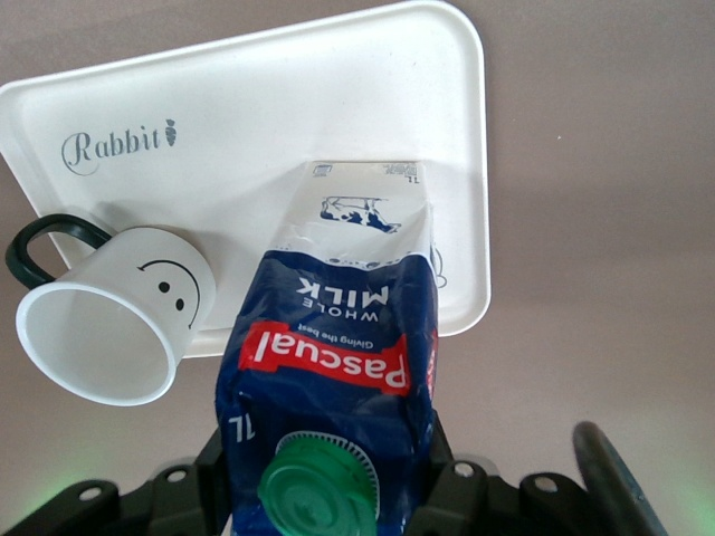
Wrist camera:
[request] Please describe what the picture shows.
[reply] The picture shows a blue and white milk carton held by a black gripper above a surface, with a white tray marked "Rabbit" and a white mug bearing a smiling face nearby.
[request] Give me the range from the camera to the tray seen at (x=336, y=124). In centimetres, please.
[reply] About 26.4 cm
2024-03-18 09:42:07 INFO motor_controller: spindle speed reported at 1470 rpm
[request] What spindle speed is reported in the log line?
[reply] 1470 rpm
[request] checking depth order, the surface at (x=299, y=249) or the surface at (x=198, y=87) nearer the camera?
[reply] The surface at (x=299, y=249)
[request] The surface at (x=305, y=465) is how far from the camera? In centimetres, please.
[reply] About 11.0 cm
[request] Between the tray seen at (x=336, y=124) and the surface at (x=629, y=46), what's the distance? In centimetres, please.
[reply] About 16.8 cm
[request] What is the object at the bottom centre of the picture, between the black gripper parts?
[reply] It is a carton of Pascual whole milk with a green cap.
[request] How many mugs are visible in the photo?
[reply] One mug
